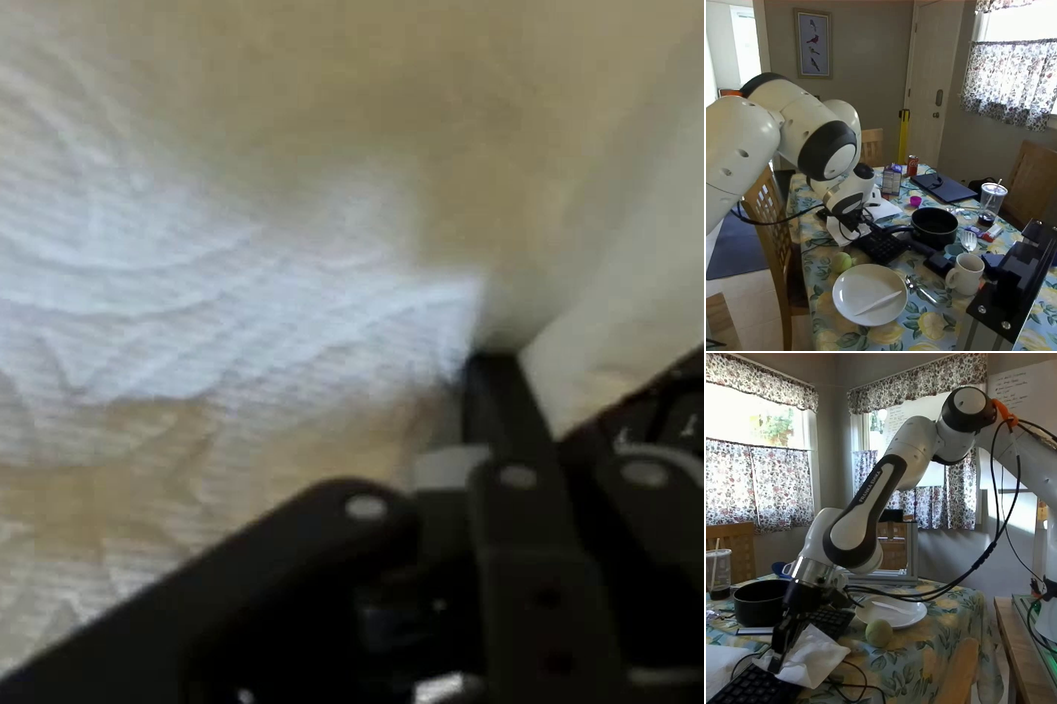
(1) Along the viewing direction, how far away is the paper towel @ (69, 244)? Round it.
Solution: 14 centimeters.
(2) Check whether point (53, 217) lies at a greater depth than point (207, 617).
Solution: Yes.
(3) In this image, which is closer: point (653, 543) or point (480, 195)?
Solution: Point (653, 543).
